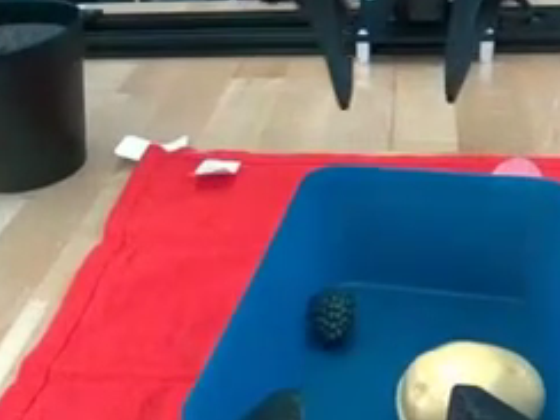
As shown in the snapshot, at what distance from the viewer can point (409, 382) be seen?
0.924 ft

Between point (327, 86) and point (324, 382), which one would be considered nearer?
point (324, 382)

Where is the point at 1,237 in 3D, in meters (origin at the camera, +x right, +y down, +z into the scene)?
(-0.168, 0.018, 0.458)

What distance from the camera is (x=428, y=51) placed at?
0.671m

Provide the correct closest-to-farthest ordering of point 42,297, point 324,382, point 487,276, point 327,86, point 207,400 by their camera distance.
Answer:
point 207,400, point 324,382, point 487,276, point 42,297, point 327,86

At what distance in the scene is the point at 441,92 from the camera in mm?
598

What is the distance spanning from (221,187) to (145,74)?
0.759 feet

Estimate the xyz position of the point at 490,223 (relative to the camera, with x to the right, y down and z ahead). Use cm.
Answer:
(10.0, 0.7, 35.2)

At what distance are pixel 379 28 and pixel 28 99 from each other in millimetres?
327

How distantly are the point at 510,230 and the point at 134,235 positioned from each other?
8.58 inches

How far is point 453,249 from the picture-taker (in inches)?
14.30

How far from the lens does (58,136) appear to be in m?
0.500

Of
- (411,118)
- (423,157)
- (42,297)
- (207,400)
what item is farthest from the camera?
(411,118)

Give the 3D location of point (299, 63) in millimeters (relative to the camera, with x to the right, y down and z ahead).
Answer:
(18, -129, 682)

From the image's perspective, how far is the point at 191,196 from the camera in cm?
48.2

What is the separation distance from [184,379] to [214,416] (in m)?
0.095

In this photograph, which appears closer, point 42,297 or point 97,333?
point 97,333

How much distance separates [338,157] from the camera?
0.515 meters

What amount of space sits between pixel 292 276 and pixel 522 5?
465 millimetres

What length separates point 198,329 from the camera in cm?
36.6

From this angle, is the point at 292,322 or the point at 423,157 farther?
the point at 423,157

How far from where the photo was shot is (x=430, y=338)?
34.6 cm

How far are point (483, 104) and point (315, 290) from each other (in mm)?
280
